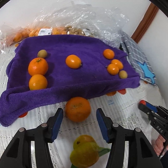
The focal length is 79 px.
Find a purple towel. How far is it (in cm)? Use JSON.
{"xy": [68, 82], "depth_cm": 16.1}
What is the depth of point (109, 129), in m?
0.07
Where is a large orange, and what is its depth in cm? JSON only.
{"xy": [78, 109], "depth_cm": 11.2}
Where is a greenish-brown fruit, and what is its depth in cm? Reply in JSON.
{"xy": [42, 53], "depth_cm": 16.6}
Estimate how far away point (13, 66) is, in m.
0.11
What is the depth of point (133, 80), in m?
0.19
